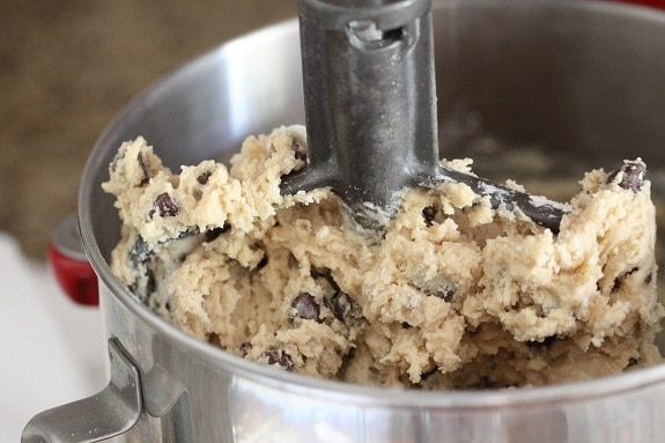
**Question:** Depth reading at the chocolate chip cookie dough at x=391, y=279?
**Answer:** 18.1 inches

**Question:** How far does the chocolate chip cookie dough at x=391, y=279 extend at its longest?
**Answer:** 6.9 inches

